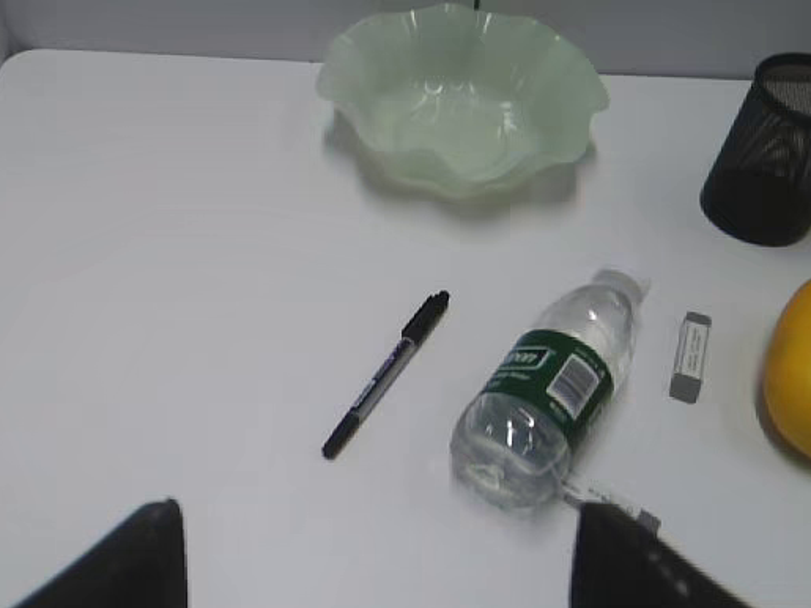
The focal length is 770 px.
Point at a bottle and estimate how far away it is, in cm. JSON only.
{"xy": [514, 441], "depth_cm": 37.6}
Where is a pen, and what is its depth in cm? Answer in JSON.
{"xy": [424, 322], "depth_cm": 47.5}
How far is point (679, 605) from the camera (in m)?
0.087
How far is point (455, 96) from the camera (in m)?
0.650
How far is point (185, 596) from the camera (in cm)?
11.9
